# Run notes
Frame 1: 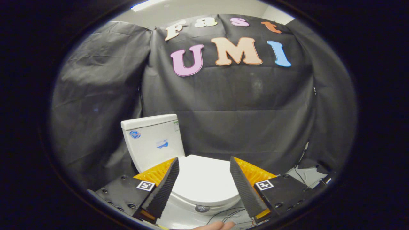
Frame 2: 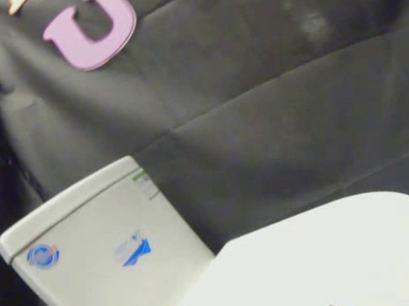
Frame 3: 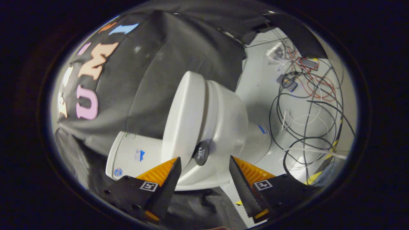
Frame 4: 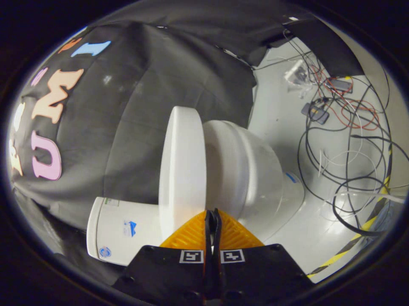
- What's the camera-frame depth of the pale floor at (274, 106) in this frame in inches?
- approximately 24.2 inches
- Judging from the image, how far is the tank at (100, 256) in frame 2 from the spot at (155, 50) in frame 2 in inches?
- approximately 23.2 inches
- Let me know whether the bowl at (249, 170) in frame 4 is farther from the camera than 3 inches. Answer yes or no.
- yes
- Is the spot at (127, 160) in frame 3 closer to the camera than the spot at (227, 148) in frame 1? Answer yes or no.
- yes
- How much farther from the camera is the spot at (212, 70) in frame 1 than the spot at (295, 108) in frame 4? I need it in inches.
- 7.4 inches
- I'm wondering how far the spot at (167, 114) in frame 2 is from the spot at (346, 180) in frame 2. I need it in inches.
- approximately 20.2 inches
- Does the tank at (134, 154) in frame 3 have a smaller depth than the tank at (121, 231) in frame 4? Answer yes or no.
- no
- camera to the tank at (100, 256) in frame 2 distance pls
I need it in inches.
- approximately 17.4 inches
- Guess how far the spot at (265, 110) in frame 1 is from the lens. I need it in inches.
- approximately 26.9 inches
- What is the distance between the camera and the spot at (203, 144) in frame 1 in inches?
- approximately 32.3 inches
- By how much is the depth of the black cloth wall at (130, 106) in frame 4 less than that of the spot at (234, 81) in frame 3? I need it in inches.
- 7.1 inches
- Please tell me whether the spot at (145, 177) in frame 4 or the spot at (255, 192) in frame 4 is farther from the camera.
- the spot at (145, 177) in frame 4
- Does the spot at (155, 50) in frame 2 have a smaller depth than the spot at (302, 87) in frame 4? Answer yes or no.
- no
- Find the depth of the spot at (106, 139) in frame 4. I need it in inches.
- approximately 22.4 inches
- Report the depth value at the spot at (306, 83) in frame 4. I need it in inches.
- approximately 16.9 inches
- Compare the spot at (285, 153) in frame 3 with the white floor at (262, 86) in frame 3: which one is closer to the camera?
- the spot at (285, 153) in frame 3
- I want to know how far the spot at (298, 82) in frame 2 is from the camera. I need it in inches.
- approximately 26.6 inches
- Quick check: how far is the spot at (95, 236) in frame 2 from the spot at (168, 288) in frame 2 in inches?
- approximately 6.7 inches
